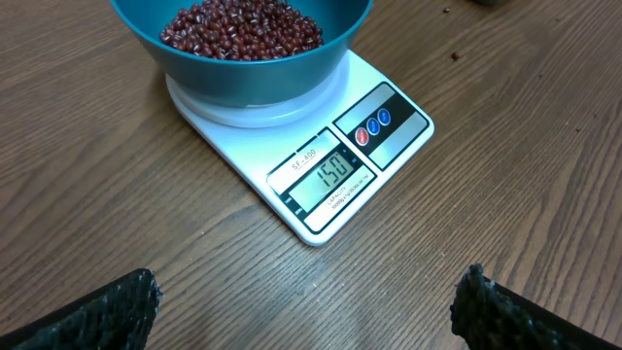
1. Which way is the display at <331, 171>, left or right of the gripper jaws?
right
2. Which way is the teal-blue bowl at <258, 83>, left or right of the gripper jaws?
left
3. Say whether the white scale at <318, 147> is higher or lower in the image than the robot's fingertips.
higher
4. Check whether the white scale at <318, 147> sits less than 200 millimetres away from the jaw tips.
yes
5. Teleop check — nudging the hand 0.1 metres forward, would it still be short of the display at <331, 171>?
yes
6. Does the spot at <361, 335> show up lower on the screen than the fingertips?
yes
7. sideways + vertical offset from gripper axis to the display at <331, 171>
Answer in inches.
right by 1; down by 1
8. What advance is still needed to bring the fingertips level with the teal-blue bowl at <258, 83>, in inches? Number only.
5
